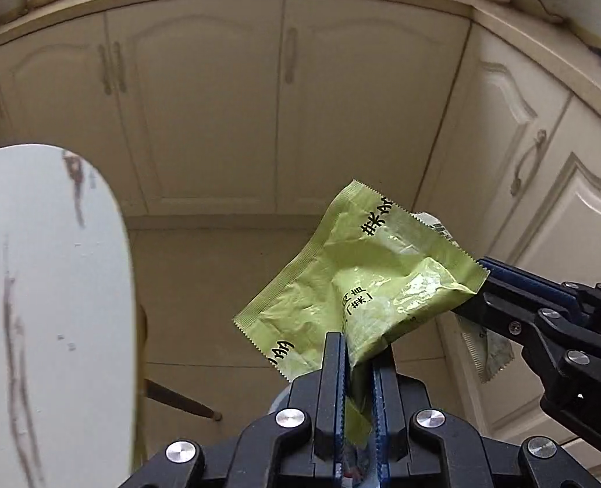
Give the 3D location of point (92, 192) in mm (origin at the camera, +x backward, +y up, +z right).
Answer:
(-257, 41, -166)

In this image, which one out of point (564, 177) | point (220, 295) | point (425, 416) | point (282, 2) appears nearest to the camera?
point (425, 416)

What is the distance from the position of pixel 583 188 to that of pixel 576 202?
2.5 centimetres

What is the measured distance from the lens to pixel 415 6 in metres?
0.64

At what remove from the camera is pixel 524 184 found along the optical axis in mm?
541

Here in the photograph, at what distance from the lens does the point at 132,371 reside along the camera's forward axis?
164mm

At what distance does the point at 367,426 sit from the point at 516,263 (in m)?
0.59

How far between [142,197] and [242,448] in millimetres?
1069

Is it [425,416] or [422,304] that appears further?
[422,304]

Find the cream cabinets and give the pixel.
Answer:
[284,99]

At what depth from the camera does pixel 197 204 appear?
1.05m

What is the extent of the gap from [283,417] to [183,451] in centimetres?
2.4

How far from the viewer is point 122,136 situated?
2.830ft

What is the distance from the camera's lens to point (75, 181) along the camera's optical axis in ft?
0.88

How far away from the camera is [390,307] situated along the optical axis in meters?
0.11

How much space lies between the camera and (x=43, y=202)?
249 mm

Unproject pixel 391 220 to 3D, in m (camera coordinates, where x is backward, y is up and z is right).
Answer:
(-0.128, 0.008, 0.032)

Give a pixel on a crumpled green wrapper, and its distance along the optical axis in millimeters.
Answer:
(354,280), 129 millimeters

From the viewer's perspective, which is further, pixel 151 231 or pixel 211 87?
pixel 151 231
